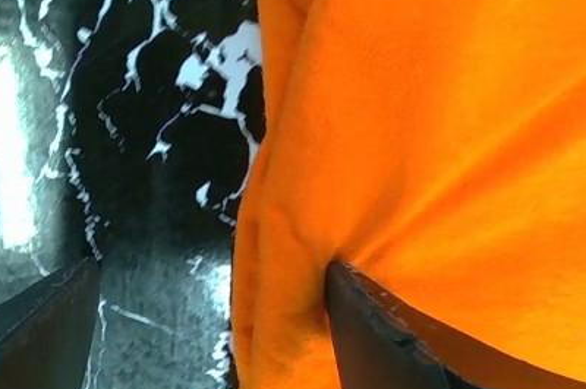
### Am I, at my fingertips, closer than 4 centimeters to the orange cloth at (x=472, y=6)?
no

